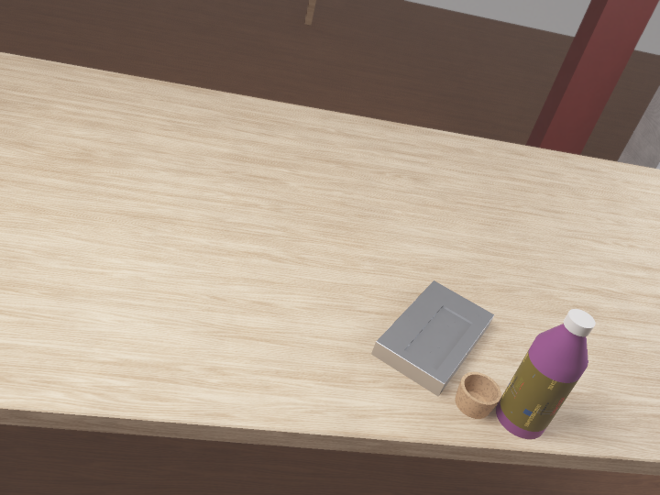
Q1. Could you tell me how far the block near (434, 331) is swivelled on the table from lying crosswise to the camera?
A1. 57°

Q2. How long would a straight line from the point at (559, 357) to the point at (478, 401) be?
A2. 0.114 m

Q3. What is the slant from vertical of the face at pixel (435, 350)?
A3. 90°

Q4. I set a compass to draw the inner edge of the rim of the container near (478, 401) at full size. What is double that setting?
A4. 0.043 m

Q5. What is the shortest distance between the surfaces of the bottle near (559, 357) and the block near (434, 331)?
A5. 0.064 m

